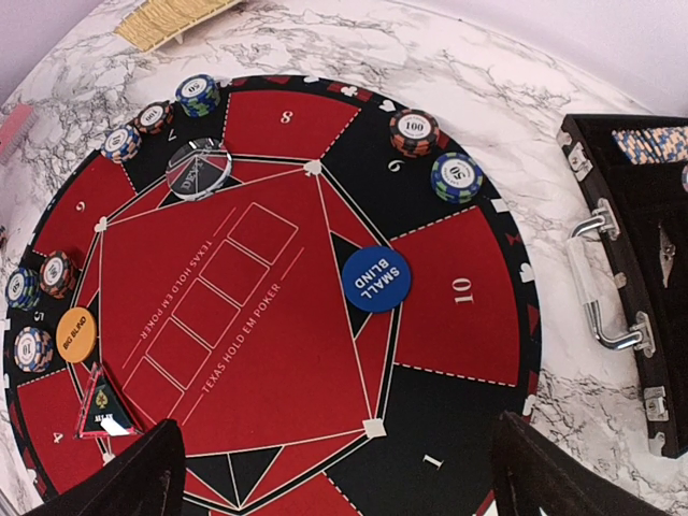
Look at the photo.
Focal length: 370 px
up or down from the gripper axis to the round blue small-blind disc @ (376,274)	down
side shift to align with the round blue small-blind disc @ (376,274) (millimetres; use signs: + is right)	+29
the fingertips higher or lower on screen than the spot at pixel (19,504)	higher
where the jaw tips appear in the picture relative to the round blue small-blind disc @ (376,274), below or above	below
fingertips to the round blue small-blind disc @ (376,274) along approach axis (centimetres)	16.5
